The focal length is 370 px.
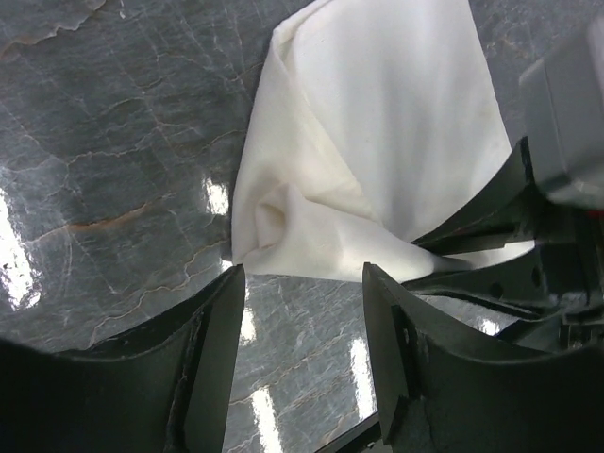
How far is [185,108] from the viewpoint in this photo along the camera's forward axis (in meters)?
0.171

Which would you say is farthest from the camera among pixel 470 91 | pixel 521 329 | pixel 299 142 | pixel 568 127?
pixel 521 329

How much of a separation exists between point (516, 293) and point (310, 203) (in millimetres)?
102

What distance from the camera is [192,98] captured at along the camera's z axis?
172mm

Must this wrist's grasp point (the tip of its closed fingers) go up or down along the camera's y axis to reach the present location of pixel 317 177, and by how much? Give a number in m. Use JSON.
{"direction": "up", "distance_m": 0.046}

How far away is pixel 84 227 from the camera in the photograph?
15.7 centimetres

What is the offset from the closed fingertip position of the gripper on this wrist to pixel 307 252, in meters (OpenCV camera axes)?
(0.002, -0.007, 0.029)

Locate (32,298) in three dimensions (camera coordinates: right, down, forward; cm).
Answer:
(-11.3, 2.9, 15.1)

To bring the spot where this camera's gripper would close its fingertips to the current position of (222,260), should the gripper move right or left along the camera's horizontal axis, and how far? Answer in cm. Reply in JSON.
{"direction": "left", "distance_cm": 4.2}

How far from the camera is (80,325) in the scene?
0.161 m

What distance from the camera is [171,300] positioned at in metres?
0.181

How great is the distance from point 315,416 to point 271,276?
4.14 inches

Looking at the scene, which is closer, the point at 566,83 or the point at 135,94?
the point at 566,83

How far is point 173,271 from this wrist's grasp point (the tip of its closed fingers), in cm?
7.0

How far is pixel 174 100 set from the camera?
0.551ft

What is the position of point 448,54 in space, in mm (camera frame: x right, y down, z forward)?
(98, -120, 253)

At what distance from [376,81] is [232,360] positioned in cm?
18.2

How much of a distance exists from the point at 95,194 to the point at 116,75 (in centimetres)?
5.1

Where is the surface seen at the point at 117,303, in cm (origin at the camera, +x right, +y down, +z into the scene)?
(-8.7, 3.4, 16.8)

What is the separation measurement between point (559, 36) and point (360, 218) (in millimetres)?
280

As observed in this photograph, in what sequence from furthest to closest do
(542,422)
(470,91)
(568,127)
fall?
(470,91)
(568,127)
(542,422)

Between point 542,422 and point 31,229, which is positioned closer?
point 542,422

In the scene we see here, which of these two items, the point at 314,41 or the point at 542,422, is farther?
the point at 314,41

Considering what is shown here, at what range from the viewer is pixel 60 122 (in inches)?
5.78

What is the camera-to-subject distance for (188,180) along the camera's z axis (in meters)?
0.177

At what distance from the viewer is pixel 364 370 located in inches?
10.20

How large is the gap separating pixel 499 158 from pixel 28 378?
0.332 meters
